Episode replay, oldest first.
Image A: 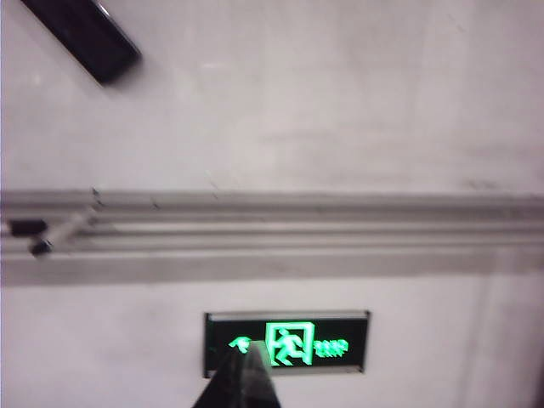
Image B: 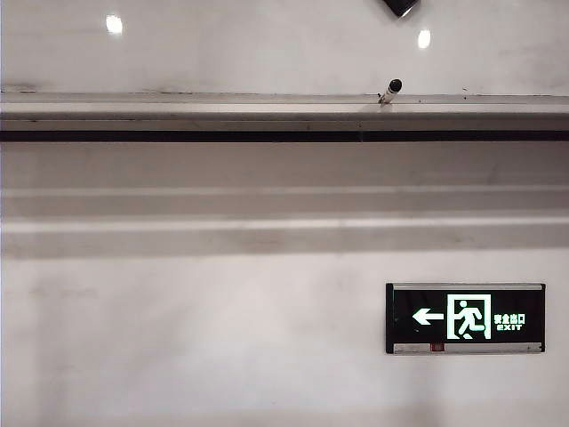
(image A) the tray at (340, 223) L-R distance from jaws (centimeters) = right: 8.2
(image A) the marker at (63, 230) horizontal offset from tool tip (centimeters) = left: 19.9
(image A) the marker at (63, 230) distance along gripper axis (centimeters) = 23.5
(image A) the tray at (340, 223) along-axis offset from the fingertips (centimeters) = 34.0
